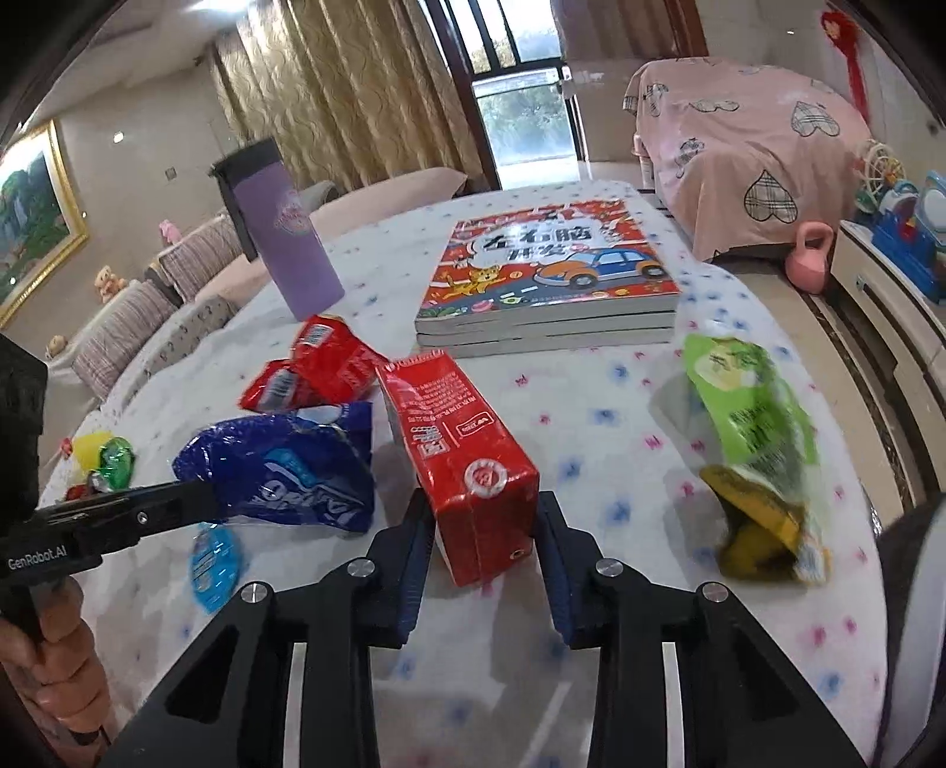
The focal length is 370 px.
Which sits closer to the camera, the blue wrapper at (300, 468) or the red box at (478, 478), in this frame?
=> the red box
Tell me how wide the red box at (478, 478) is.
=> approx. 3.0cm
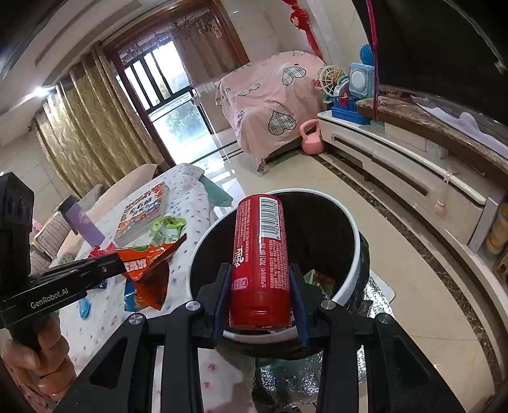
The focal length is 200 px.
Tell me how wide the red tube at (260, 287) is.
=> approx. 3.2cm
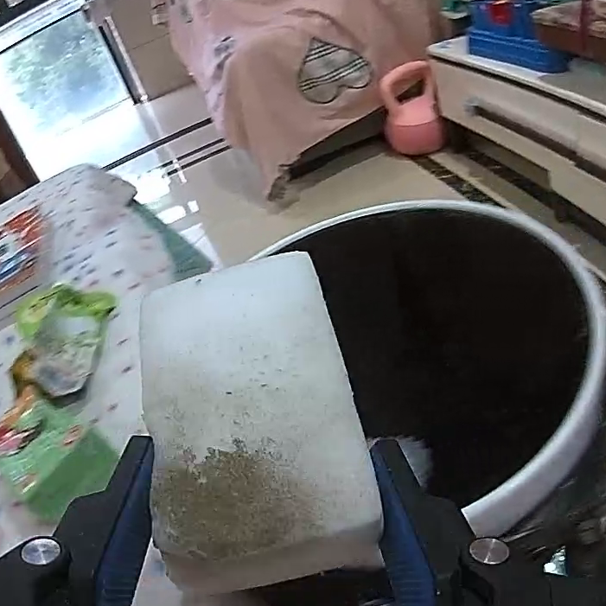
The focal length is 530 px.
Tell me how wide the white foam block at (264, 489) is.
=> approx. 4.3cm
